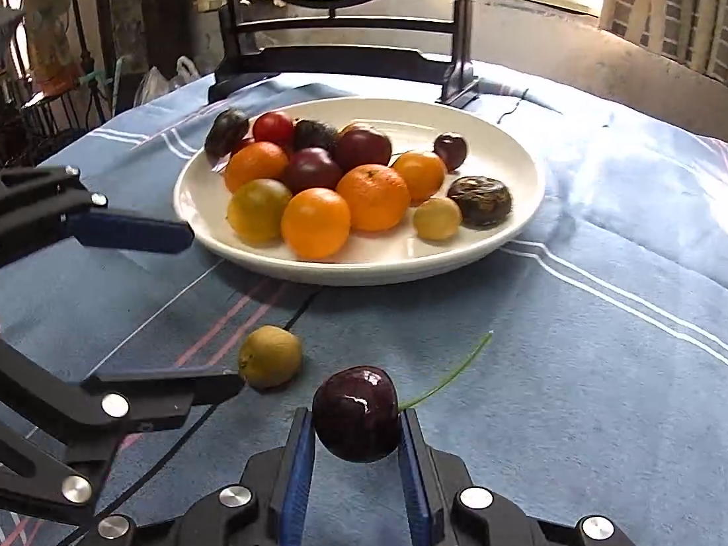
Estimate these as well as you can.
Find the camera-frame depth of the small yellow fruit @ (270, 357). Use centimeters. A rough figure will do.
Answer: 17cm
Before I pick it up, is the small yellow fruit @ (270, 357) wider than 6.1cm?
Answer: no
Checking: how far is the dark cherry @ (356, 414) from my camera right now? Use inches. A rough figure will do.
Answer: 5in
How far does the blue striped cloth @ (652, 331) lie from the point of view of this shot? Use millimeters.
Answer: 188mm
